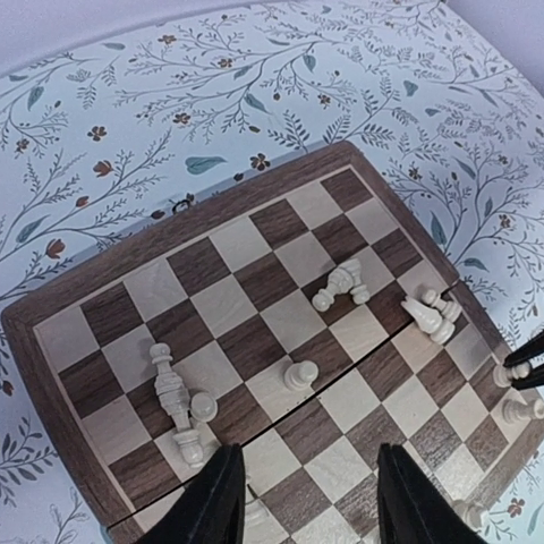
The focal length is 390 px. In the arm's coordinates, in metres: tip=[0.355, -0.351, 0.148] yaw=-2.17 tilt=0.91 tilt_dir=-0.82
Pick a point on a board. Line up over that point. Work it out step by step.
Board: pixel (217, 282)
Going straight down, the gripper lands at: (256, 447)
Error right in the picture ≈ -0.028 m
Error up in the picture ≈ 0.096 m
Picture right, in the arm's axes = (cos(yaw), sin(yaw)) = (cos(-2.17), sin(-2.17)) = (-0.564, -0.826)
Picture up, in the arm's axes = (-sin(yaw), cos(yaw)) = (0.826, -0.564)
Move = error right × picture right + error up × picture up = -0.028 × (-0.564, -0.826) + 0.096 × (0.826, -0.564) = (0.095, -0.031) m
Target = tip + move = (0.355, -0.351) + (0.095, -0.031) = (0.450, -0.382) m
Distance to move = √(0.095² + (-0.031)²) = 0.100 m
Lined up before the move (within 0.02 m)? 0.100 ≥ 0.02, so no
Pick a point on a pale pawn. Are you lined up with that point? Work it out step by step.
Pale pawn: pixel (451, 311)
Going straight down, the gripper lands at: (256, 447)
Error right in the picture ≈ 0.123 m
Error up in the picture ≈ 0.084 m
Picture right, in the arm's axes = (cos(yaw), sin(yaw)) = (cos(-2.17), sin(-2.17)) = (-0.564, -0.826)
Picture up, in the arm's axes = (-sin(yaw), cos(yaw)) = (0.826, -0.564)
Move = error right × picture right + error up × picture up = 0.123 × (-0.564, -0.826) + 0.084 × (0.826, -0.564) = (0.000, -0.149) m
Target = tip + move = (0.355, -0.351) + (0.000, -0.149) = (0.355, -0.500) m
Distance to move = √(0.000² + (-0.149)²) = 0.149 m
Lined up (within 0.02 m)? 0.149 ≥ 0.02, so no
